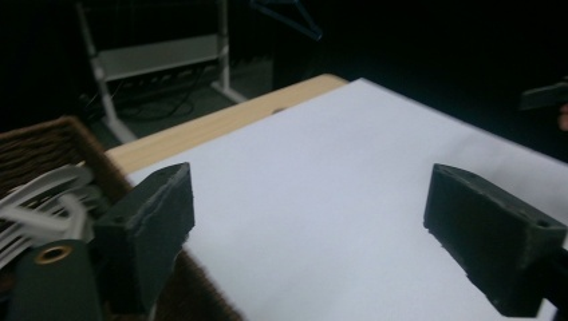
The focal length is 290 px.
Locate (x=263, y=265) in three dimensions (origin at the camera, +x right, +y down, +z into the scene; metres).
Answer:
(-0.022, 0.110, 0.306)

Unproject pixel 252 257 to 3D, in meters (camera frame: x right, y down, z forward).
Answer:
(-0.034, 0.104, 0.312)

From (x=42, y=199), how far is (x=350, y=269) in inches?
12.52

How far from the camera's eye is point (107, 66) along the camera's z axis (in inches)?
59.51

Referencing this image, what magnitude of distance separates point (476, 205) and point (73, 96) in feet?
5.552

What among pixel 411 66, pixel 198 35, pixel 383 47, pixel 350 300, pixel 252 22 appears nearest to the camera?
pixel 350 300

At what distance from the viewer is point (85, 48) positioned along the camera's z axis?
1392mm

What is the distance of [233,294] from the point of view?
0.916 feet

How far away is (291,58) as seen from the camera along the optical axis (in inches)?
63.98

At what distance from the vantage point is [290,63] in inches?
65.13

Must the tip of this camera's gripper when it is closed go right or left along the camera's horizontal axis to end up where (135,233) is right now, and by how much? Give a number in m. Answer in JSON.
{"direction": "left", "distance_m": 0.043}

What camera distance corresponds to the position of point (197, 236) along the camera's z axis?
326 millimetres

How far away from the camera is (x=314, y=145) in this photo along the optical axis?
1.581ft

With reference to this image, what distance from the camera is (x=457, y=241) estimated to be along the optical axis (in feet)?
0.277

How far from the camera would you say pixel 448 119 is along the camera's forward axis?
1.942 ft

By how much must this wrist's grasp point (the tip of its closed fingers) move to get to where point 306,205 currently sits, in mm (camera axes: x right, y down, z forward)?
(19, 50, 264)

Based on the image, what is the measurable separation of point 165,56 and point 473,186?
1.895 meters

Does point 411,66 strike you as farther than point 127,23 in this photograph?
No

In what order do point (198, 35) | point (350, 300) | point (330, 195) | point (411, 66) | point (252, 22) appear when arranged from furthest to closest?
point (252, 22) > point (198, 35) > point (411, 66) > point (330, 195) > point (350, 300)

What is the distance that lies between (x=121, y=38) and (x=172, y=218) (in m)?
1.942

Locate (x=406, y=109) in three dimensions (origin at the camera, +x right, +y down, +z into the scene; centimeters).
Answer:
(25.8, -10.9, 61.2)

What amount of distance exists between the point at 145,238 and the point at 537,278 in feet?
0.300

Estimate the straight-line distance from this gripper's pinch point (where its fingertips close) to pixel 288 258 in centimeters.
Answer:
22.4

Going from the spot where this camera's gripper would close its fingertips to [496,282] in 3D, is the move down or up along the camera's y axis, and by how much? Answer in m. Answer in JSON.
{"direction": "down", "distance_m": 0.023}

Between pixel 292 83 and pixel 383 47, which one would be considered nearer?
pixel 383 47

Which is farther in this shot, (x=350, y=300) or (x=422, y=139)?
(x=422, y=139)

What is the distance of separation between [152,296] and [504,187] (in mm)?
525
